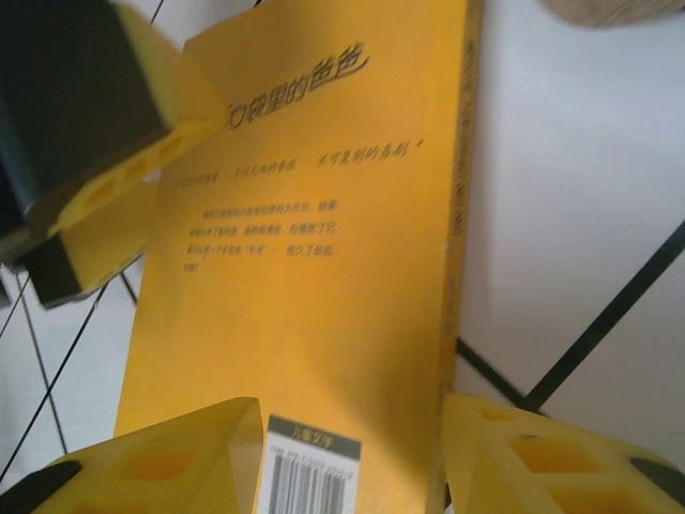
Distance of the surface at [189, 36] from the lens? Its depth is about 0.234 m.
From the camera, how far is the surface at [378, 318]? It's about 0.116 m away.
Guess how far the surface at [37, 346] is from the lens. Approximately 0.283 m.
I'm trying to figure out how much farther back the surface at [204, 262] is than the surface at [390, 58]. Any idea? By about 0.033 m.
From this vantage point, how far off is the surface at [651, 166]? About 0.098 m.
